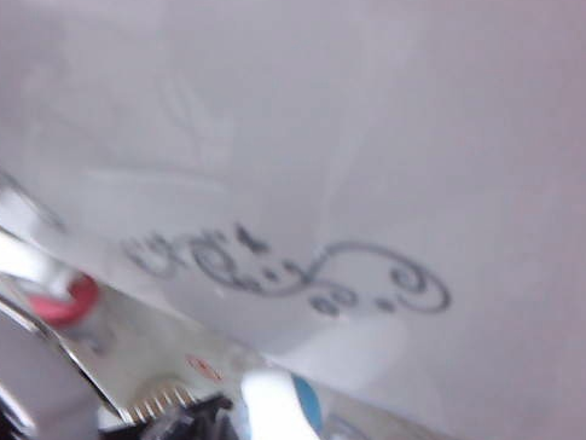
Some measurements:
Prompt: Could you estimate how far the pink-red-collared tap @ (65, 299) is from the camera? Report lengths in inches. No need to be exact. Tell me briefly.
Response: About 8 inches from the camera.

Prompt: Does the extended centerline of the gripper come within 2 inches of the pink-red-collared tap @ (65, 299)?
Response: no

